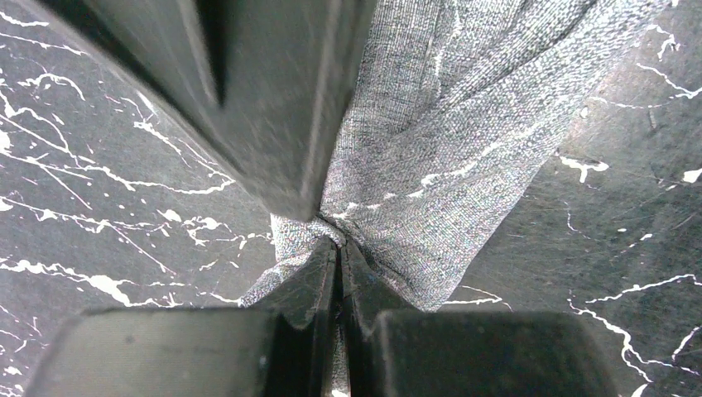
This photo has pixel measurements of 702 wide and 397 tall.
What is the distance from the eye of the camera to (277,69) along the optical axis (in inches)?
2.40

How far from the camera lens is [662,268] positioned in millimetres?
135

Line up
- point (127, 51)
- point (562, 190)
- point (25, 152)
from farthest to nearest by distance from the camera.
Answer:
point (25, 152) → point (562, 190) → point (127, 51)

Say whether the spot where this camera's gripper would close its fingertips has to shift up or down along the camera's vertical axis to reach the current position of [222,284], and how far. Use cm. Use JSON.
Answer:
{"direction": "down", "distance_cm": 2.5}

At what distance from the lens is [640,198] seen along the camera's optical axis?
0.13 metres

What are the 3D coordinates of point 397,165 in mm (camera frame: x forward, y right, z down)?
(131, 19, -14)

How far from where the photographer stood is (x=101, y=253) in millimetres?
199

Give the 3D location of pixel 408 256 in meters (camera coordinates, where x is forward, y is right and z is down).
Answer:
(0.139, 0.025, 0.021)

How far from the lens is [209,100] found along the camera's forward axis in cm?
6.7

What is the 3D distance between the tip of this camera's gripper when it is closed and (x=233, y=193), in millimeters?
58

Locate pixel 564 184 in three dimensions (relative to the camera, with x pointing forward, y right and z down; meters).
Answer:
(0.135, 0.084, -0.007)

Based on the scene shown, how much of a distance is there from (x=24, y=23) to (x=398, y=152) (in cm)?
19.2

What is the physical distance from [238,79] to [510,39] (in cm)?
9.4

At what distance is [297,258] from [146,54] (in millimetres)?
99

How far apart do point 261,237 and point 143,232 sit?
6.8cm

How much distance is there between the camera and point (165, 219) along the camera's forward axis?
18.3 centimetres

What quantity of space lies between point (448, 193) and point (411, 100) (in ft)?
0.12

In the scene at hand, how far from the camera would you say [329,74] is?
0.198 feet

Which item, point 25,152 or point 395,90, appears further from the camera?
point 25,152

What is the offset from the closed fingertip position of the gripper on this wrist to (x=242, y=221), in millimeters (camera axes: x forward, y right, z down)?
(23, -47, -8)

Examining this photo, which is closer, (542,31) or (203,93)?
(203,93)

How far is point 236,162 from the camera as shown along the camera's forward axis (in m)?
0.08

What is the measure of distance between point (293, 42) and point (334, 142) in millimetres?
21

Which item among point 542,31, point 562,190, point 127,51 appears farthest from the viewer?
point 562,190

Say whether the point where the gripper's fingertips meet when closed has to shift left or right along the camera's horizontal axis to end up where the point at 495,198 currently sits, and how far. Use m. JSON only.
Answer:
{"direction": "right", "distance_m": 0.057}

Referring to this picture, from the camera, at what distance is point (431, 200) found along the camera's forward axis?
0.431 ft

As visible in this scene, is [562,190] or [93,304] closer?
[562,190]
